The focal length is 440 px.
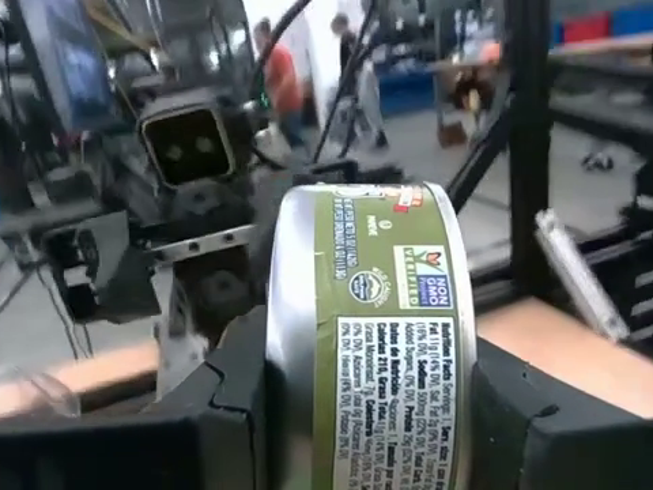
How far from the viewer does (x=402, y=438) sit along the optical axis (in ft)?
0.25

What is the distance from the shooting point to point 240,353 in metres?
0.08

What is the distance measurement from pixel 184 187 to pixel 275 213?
76 millimetres

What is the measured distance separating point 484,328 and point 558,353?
7.8cm

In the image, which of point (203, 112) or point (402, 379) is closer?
point (402, 379)

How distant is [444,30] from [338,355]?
5.56m

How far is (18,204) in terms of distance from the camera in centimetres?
78.1

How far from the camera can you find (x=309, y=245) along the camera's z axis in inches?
3.40

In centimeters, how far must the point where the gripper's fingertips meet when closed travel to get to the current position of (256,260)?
9.1

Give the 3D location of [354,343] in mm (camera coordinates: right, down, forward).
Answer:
(5, 17, 77)

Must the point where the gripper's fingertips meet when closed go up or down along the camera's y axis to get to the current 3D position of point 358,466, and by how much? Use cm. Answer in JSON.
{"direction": "down", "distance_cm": 1.8}

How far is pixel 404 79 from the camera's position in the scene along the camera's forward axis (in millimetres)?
5362

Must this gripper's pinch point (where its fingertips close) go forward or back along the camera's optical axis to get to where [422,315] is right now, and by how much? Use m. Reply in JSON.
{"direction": "back", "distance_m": 0.030}

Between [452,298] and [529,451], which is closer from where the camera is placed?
[529,451]

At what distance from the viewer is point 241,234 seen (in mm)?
254

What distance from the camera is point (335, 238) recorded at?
0.09 m

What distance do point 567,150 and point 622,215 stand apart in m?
4.13

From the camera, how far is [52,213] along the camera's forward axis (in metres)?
0.77

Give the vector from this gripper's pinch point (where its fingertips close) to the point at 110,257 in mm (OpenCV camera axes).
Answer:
(-116, -14, 109)

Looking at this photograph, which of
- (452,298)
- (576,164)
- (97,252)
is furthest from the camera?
(576,164)

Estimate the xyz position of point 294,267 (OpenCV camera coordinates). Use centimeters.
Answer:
(-0.6, 0.4, 8.4)

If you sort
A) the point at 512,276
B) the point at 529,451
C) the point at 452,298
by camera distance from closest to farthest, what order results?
1. the point at 529,451
2. the point at 452,298
3. the point at 512,276

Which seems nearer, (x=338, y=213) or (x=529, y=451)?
(x=529, y=451)

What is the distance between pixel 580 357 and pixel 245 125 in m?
0.38

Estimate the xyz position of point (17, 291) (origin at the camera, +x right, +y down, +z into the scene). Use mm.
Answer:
(-2215, 336, 3075)

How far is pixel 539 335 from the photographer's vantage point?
0.47 m

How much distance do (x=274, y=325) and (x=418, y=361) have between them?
0.03 meters
